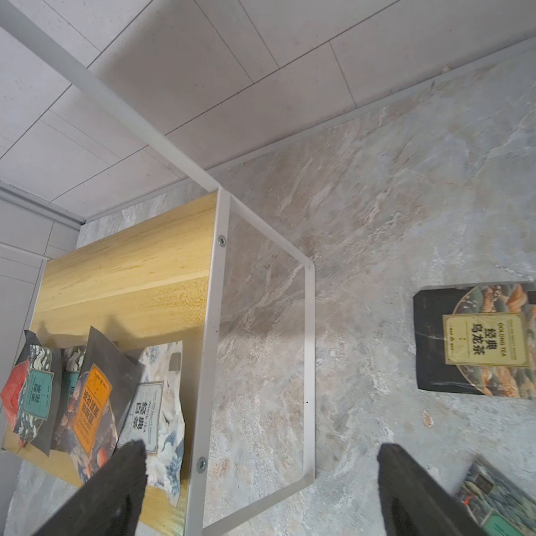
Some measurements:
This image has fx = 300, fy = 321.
With respect to the fingers, the beige label seen at column 485, row 337 is located on the right.
